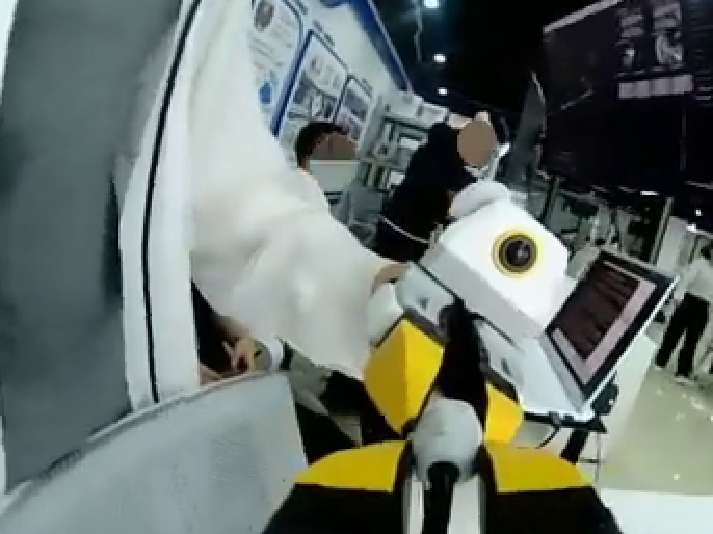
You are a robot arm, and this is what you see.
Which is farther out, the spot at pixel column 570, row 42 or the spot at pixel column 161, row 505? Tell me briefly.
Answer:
The farther one is the spot at pixel column 570, row 42.
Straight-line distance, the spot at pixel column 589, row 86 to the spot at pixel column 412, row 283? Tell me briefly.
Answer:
It's about 70.3 cm.
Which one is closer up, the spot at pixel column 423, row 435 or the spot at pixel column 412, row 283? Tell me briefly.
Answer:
The spot at pixel column 423, row 435 is the nearer one.
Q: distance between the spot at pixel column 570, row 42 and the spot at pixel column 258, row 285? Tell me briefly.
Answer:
Straight line: 78.0 cm.
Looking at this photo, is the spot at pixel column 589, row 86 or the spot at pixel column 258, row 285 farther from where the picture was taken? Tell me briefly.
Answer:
The spot at pixel column 589, row 86 is farther.
